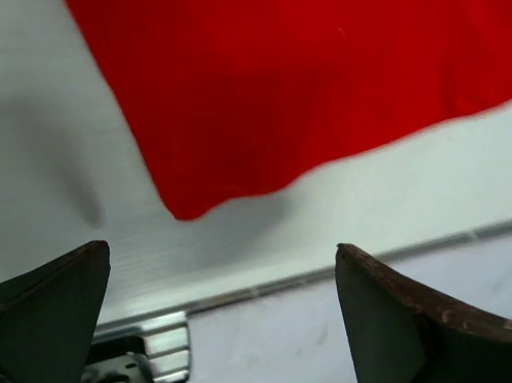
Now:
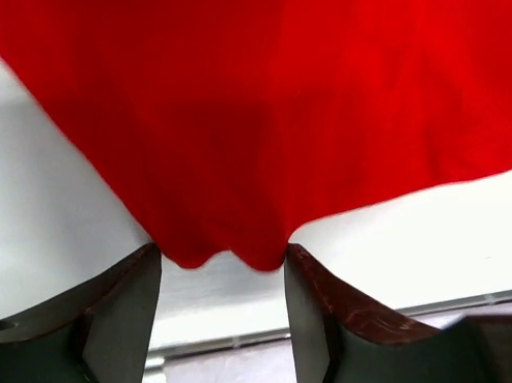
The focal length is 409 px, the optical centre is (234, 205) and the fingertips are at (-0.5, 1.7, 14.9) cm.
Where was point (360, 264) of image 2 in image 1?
[360, 208]
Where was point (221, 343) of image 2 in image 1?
[240, 294]
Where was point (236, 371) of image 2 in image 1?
[254, 321]
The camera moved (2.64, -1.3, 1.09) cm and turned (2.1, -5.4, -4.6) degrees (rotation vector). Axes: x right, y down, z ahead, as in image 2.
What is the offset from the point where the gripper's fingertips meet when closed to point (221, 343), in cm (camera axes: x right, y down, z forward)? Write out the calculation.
In image 1: (240, 294)
Lens distortion: small
With the camera's turn undone = (240, 294) rotated by (-2.1, 5.4, 4.6) degrees = (271, 312)
Disparity in x = 271 - 221 = 50 px
Pixels from centre = 271 - 234 = 37 px
Depth = (focal length · move right - pixels from centre · move ahead) / disparity = (409 · 2.64 - 37 · 1.09) / 50 = (1079.76 - 40.33) / 50 = 1039.43 / 50 = 20.8 cm
Right of the camera = (x - centre x) · depth / focal length = (221 - 234) · 20.8 / 409 = -0.7 cm
Down from the camera = (y - centre y) · depth / focal length = (343 - 205) · 20.8 / 409 = 7.0 cm
Offset = (right, down, depth) - fingertips = (-0.7, 7.0, 20.8) - (-0.5, 1.7, 14.9) = (-0.2, 5.3, 5.9) cm
Between the fingers? no
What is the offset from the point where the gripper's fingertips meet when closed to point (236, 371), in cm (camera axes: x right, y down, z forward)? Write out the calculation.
In image 1: (254, 321)
Lens distortion: small
With the camera's turn undone = (254, 321) rotated by (-2.1, 5.4, 4.6) degrees = (283, 341)
Disparity in x = 283 - 236 = 47 px
Pixels from centre = 283 - 234 = 49 px
Depth = (focal length · move right - pixels from centre · move ahead) / disparity = (409 · 2.64 - 49 · 1.09) / 47 = (1079.76 - 53.41) / 47 = 1026.35 / 47 = 21.8 cm
Right of the camera = (x - centre x) · depth / focal length = (236 - 234) · 21.8 / 409 = 0.1 cm
Down from the camera = (y - centre y) · depth / focal length = (371 - 205) · 21.8 / 409 = 8.8 cm
Offset = (right, down, depth) - fingertips = (0.1, 8.8, 21.8) - (-0.5, 1.7, 14.9) = (0.6, 7.1, 6.9) cm
Between the fingers? no
